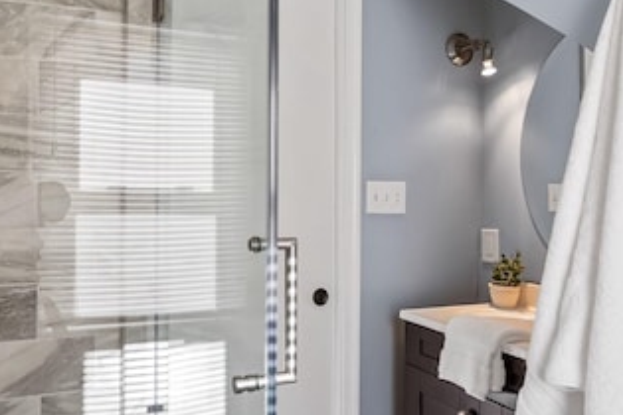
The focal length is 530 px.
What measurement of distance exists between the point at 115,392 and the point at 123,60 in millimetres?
1024

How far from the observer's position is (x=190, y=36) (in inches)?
52.6

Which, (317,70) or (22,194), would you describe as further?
(317,70)

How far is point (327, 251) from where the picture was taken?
1.99m

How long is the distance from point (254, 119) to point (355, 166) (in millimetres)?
979

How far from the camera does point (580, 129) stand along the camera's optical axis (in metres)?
1.13

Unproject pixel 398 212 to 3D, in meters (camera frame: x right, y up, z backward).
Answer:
(0.31, -0.02, -2.07)

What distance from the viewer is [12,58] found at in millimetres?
1441

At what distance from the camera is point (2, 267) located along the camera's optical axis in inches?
56.6

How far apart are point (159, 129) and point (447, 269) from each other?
4.12ft

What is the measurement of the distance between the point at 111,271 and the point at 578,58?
137 centimetres

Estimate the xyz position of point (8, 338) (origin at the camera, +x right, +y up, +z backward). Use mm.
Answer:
(-890, -386, -1449)

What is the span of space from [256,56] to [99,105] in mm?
762

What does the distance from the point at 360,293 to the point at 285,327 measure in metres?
0.97

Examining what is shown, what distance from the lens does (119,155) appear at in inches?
61.5

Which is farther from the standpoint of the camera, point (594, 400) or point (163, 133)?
point (163, 133)

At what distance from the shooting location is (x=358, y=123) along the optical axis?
1975 mm

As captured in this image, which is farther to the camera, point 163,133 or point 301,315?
point 301,315

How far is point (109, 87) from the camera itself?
1551 millimetres

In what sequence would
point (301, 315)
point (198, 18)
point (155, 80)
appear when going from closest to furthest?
1. point (198, 18)
2. point (155, 80)
3. point (301, 315)

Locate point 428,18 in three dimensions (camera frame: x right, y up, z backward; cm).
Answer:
(43, 73, -215)

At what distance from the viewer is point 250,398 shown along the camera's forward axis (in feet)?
3.21

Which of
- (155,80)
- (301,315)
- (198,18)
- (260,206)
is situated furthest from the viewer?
(301,315)
